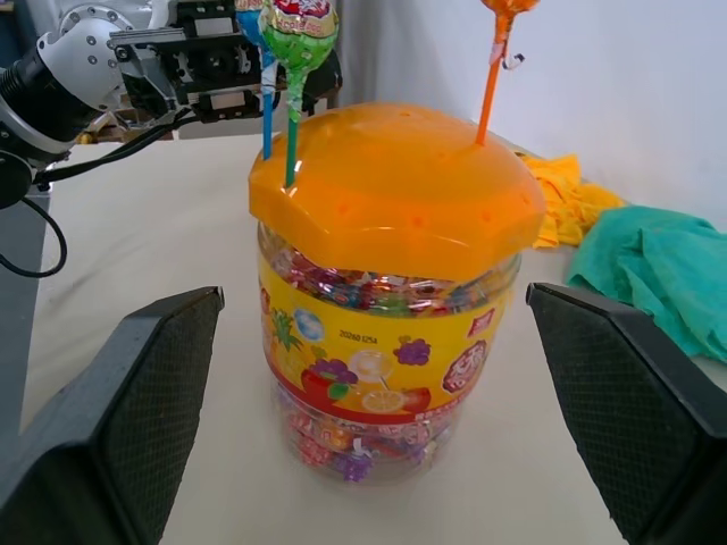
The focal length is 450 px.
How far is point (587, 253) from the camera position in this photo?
45.7cm

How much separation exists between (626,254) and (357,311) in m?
0.391

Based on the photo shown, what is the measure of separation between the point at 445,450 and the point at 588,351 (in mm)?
218

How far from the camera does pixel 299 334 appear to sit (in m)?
0.198

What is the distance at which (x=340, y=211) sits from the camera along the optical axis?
0.157 m

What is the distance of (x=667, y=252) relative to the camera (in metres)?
0.433

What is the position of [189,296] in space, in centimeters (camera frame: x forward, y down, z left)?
(9.1, 0.5, 3.4)

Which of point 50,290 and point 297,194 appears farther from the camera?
point 50,290

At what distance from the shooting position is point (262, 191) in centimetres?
17.4

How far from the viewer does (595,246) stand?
0.463 meters

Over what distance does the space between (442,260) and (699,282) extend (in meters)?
0.372

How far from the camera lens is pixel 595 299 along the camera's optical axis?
0.271ft

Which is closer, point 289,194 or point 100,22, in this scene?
point 289,194

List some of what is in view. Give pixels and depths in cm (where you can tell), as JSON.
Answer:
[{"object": "blue-stick lollipop", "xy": [266, 78]}, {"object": "green-stick lollipop", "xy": [297, 30], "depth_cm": 14.7}, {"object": "orange-stick lollipop", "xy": [502, 10]}]

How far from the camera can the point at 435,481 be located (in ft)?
0.852

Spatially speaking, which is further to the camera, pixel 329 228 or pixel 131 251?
pixel 131 251

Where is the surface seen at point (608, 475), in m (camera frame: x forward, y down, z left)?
(0.072, 0.033, -0.041)
